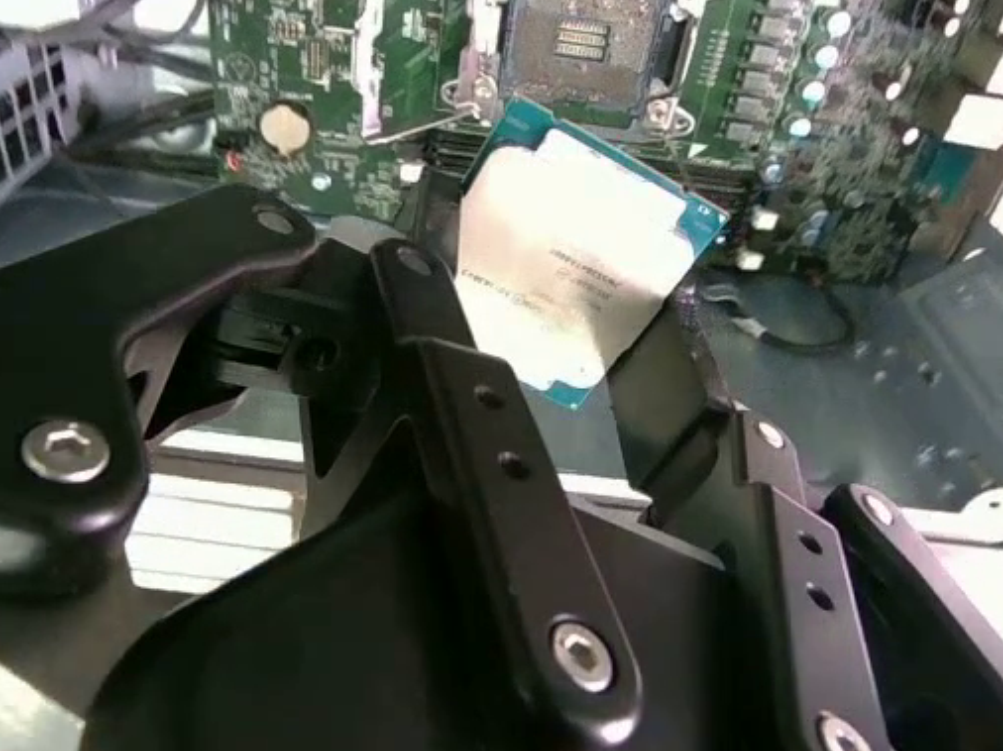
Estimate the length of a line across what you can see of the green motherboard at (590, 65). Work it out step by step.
Actual size ≈ 29.3 cm
Opposite edges: (215, 65), (996, 65)
Size in the image = 996 - 215 = 781 px
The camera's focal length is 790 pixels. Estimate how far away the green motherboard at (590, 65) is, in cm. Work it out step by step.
Depth = focal length · actual size / size in the image = 790 · 29.3 / 781 = 29.6 cm
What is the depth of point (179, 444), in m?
0.22
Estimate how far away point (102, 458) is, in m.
0.06
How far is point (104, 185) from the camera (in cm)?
34.4
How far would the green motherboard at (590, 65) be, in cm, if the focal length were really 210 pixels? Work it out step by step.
Depth = focal length · actual size / size in the image = 210 · 29.3 / 781 = 7.9 cm
